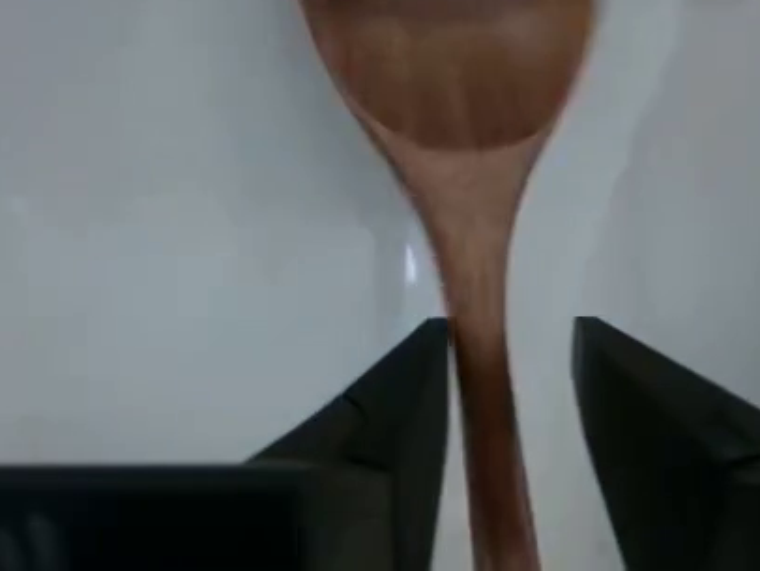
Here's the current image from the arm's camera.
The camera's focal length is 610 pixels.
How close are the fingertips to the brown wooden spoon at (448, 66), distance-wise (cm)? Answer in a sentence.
From the end effector fingertips to the brown wooden spoon at (448, 66) it is 4.9 cm.
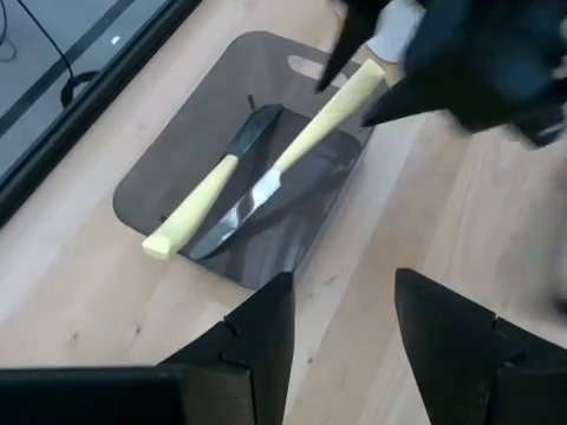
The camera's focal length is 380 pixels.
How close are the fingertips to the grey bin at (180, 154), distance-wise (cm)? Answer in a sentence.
From the end effector fingertips to the grey bin at (180, 154) it is 22.9 cm.
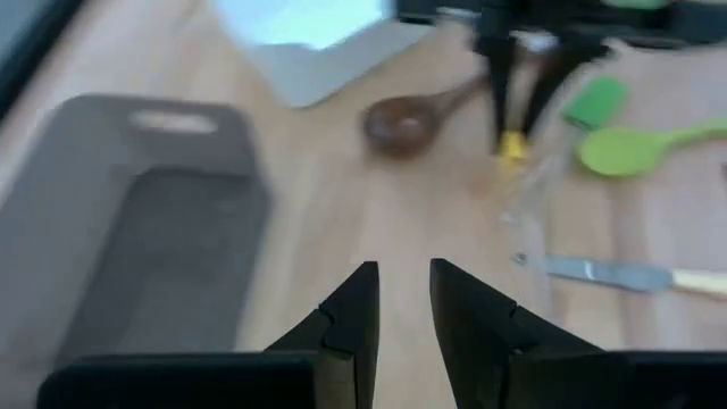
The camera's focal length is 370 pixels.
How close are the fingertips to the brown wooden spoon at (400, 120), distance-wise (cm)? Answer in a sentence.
From the end effector fingertips to the brown wooden spoon at (400, 120) it is 21.5 cm.
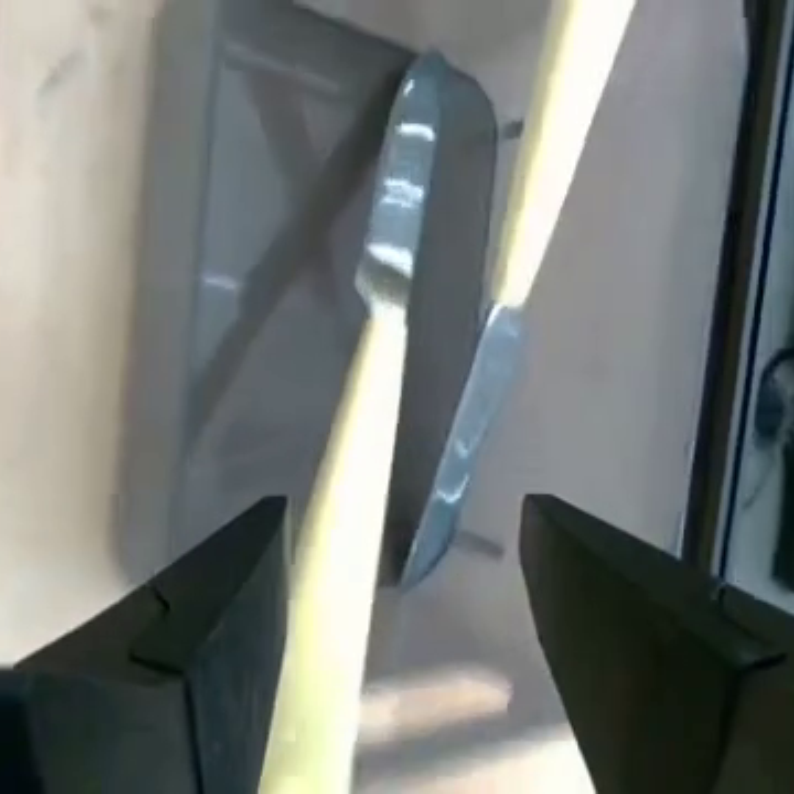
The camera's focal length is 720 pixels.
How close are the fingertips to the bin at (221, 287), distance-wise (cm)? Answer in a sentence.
From the end effector fingertips to the bin at (221, 287) it is 11.0 cm.
